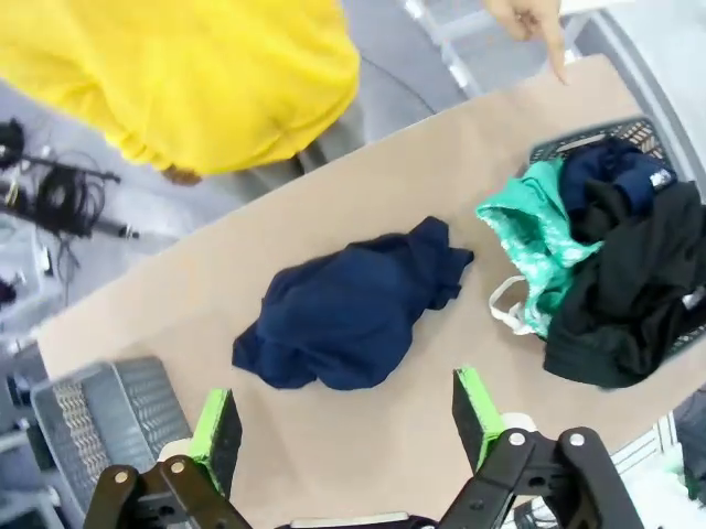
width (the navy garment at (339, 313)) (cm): 17
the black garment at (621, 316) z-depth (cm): 35
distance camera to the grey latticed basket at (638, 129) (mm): 409
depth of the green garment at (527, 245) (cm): 39
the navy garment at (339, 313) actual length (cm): 30
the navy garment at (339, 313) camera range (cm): 45
